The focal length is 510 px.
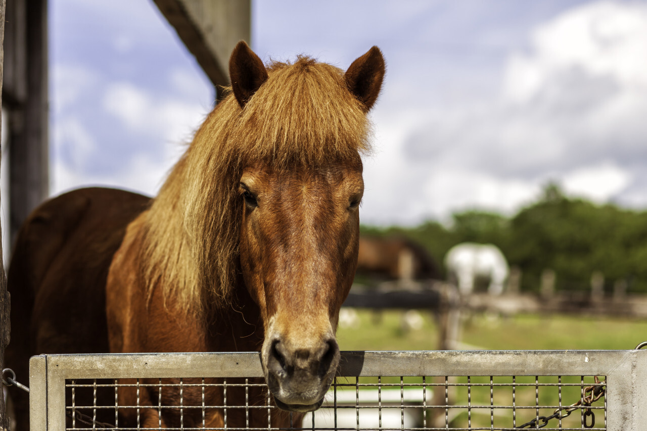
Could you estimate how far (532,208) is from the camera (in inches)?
1353

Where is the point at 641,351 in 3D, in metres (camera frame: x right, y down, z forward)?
(0.91, 0.39, 1.46)

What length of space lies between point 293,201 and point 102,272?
1546 mm

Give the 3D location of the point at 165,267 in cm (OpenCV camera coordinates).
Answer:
(-67, 22, 217)

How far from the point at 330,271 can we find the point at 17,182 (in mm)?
4180

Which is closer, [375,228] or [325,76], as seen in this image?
[325,76]

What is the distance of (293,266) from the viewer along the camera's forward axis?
154 cm

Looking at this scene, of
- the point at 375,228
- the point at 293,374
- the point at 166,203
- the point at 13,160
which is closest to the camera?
the point at 293,374

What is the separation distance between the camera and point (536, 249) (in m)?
29.9

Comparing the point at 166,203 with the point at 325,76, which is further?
the point at 166,203

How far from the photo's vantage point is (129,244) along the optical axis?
2.62m

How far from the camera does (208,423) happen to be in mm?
1939

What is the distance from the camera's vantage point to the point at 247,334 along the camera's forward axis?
2.04m

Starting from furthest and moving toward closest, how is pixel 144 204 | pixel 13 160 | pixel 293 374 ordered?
pixel 13 160
pixel 144 204
pixel 293 374

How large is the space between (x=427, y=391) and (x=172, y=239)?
4.65 m

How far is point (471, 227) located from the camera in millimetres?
38156

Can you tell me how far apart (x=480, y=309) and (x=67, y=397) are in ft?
35.4

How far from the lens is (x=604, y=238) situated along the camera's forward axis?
28594 millimetres

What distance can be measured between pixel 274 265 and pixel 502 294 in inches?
518

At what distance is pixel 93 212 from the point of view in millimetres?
3273

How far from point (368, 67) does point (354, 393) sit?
13.9 feet

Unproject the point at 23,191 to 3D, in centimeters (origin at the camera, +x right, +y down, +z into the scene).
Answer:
(-270, -22, 462)

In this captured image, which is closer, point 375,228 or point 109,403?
point 109,403
